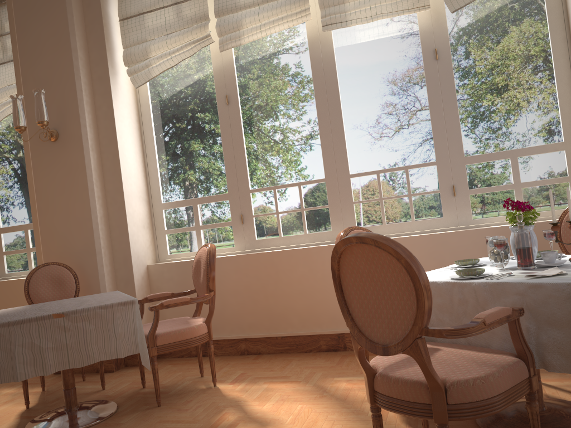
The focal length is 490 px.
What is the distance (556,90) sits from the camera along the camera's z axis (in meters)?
3.35

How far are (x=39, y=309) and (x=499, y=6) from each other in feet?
11.8

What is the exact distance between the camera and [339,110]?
3.80 m

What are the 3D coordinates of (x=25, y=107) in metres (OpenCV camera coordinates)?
(-2.16, -0.93, 4.12)

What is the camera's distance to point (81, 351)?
2646 mm

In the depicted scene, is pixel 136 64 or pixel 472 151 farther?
pixel 136 64

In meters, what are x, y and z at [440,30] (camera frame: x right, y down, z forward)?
(1.12, -1.36, 3.56)

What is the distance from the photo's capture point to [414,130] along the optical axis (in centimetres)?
365

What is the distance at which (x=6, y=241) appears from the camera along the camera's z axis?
488 centimetres

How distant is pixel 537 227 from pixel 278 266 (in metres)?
1.84

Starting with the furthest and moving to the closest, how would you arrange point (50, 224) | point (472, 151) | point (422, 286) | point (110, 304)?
point (50, 224)
point (472, 151)
point (110, 304)
point (422, 286)

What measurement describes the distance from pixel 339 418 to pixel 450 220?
69.0 inches

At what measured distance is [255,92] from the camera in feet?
13.2

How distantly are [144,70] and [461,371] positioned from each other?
351cm

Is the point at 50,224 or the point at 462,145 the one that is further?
the point at 50,224

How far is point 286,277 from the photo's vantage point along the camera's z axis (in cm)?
382

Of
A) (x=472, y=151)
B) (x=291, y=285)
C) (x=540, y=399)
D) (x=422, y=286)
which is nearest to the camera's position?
(x=422, y=286)

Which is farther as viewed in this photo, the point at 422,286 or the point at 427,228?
the point at 427,228

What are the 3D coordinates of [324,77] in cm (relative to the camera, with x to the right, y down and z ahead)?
(30, -110, 384)

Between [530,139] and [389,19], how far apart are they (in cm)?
133

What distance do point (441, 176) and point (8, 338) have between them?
114 inches

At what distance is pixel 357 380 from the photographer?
2996 millimetres

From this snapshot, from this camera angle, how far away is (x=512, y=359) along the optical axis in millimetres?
1690
